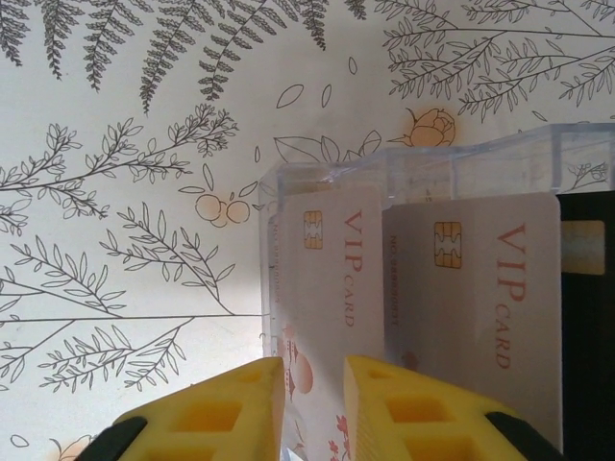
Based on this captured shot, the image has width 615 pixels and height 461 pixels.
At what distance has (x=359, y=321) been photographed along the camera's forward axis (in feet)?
0.319

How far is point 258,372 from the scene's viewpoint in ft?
0.264

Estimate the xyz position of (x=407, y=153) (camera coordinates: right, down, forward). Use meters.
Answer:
(0.037, -0.029, 0.143)

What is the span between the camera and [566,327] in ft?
0.258

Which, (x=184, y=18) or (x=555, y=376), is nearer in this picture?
(x=555, y=376)

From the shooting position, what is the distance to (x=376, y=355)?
0.304 ft

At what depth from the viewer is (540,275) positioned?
7.2 cm

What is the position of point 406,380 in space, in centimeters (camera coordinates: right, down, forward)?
(1.9, 3.0, 7.5)

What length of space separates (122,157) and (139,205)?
0.057 feet

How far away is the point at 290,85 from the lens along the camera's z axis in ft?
0.449

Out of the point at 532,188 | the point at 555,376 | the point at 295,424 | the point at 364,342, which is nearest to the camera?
the point at 555,376

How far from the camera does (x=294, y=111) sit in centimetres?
13.7

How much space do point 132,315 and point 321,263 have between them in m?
0.072

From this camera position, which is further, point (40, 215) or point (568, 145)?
point (568, 145)

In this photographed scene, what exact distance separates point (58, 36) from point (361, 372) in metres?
0.144

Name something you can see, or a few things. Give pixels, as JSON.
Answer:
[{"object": "clear plastic rack", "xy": [480, 155]}]

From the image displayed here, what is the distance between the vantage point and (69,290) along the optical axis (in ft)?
0.420

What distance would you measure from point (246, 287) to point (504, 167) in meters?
0.111
